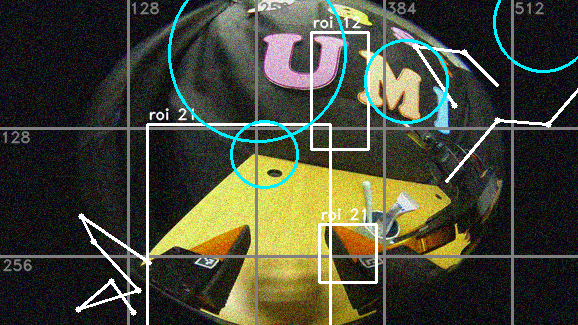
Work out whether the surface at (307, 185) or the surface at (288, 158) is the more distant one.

the surface at (288, 158)

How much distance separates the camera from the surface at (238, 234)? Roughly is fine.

12 centimeters

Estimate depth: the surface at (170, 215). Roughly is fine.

57 centimeters

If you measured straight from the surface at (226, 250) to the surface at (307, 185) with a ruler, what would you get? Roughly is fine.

37 centimeters

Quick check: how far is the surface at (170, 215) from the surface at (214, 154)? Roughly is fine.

51 centimeters

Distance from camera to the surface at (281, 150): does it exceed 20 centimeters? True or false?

true

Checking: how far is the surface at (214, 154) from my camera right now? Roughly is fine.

60 centimeters

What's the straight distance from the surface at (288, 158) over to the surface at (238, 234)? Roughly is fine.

51 centimeters

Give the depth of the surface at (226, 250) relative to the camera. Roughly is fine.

9 centimeters

